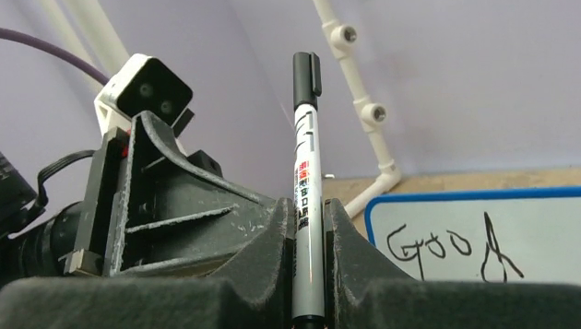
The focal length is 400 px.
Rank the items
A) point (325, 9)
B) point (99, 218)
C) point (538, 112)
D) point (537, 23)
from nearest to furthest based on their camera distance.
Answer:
point (99, 218), point (537, 23), point (538, 112), point (325, 9)

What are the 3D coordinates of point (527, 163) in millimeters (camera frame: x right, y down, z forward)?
(405, -2, 655)

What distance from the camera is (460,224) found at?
269 mm

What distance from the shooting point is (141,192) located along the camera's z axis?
204 mm

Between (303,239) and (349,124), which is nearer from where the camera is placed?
(303,239)

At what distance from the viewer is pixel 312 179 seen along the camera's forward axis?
0.482 feet

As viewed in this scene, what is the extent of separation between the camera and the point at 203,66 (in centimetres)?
87.1

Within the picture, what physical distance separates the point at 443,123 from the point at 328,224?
0.67 m

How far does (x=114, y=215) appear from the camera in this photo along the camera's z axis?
0.652ft

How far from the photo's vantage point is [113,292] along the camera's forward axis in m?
0.04

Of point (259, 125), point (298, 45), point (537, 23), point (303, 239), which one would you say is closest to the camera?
point (303, 239)

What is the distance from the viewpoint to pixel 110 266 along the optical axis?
178 millimetres

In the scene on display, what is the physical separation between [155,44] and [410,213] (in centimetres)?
68.2

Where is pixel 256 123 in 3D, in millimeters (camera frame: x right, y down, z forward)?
(-78, -97, 949)

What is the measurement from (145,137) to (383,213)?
0.19m

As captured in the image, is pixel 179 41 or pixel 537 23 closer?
pixel 537 23

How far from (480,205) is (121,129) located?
22.7 centimetres

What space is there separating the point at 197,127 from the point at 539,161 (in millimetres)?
650

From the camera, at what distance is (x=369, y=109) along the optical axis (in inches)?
27.82

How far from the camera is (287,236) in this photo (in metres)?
0.11

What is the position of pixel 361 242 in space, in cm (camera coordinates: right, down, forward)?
(1.8, 2.0, 10.0)

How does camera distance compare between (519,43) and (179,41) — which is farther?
(179,41)

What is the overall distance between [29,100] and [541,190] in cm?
73.3
